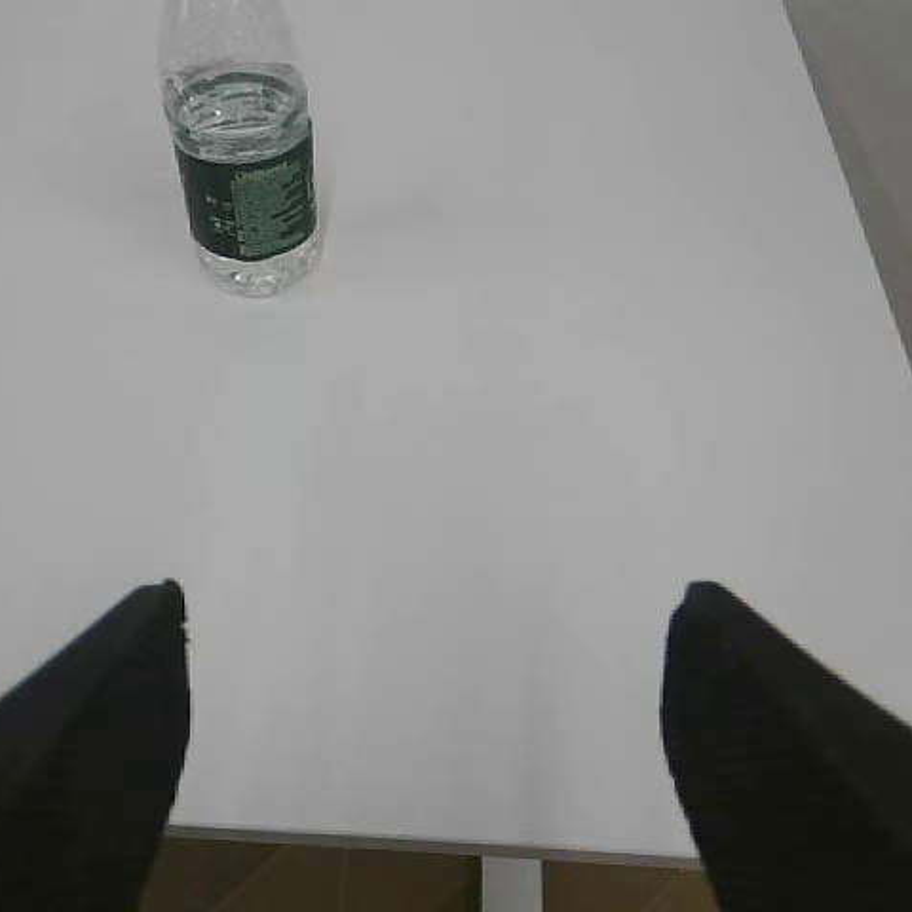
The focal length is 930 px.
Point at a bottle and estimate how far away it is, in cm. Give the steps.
Position in the image: (242, 160)
Edges: (175, 154), (312, 134)
Size in pixels = √((312 - 175)² + (154 - 134)²) = 138 px
Real size ≈ 5.9 cm
Distance from the camera = focal length × real size / size in pixels = 930 × 5.9 / 138 = 39.8 cm
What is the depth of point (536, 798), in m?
0.322
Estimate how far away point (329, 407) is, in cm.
41.9
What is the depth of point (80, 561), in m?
0.366
